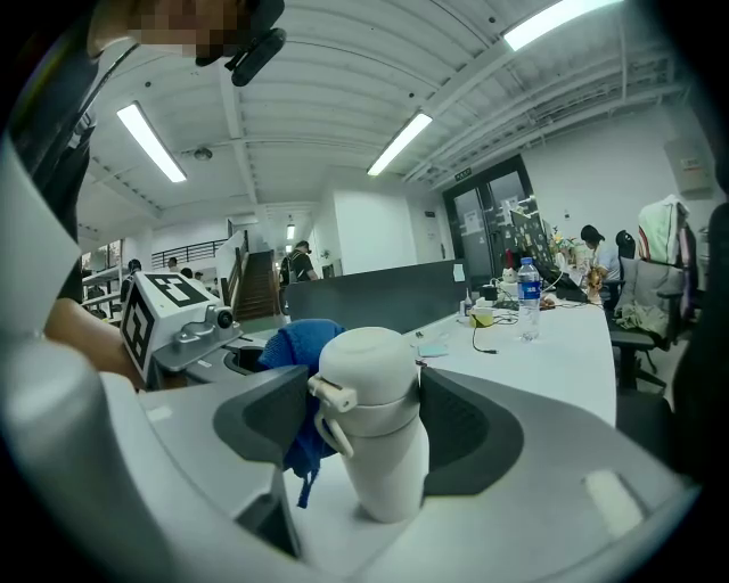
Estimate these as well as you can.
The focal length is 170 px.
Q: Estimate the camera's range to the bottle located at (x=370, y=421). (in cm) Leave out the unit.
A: 7.3
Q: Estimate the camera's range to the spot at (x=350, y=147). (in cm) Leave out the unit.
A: 211.1
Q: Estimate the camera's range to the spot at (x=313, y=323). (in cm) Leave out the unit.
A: 13.0
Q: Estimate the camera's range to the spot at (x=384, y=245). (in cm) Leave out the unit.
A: 284.3
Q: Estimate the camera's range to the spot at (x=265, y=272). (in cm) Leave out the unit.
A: 514.1
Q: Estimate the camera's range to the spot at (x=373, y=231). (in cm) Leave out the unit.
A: 276.1
